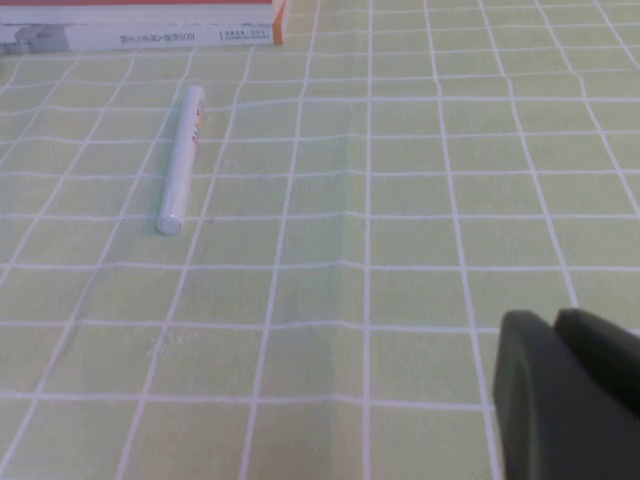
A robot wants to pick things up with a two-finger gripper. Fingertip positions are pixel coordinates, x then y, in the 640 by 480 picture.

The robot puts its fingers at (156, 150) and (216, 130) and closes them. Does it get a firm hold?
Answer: Yes

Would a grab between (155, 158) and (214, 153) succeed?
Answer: Yes

